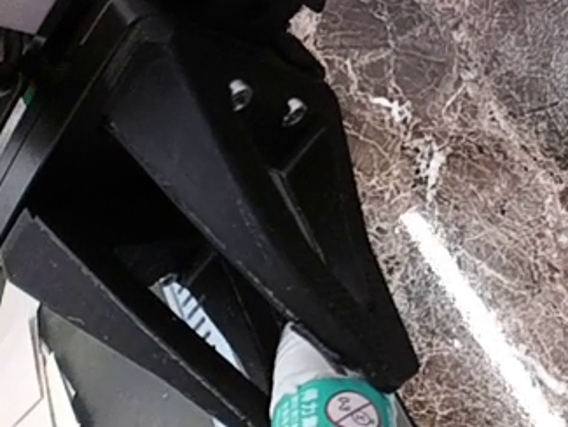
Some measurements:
I need to know which is nearer the camera, point (471,133) or point (221,200).
Answer:
Point (221,200)
how much deeper in the frame is point (563,11) than point (76,314)
Answer:
14.3 centimetres
depth check: point (547,410) beyond point (250,123)? Yes or no?
Answer:
Yes
Between point (563,11) and point (471,133), how far is it?
Answer:
7.9 centimetres
Checking: how far is point (250,123) from point (547,410)?
Answer:
19.6 centimetres
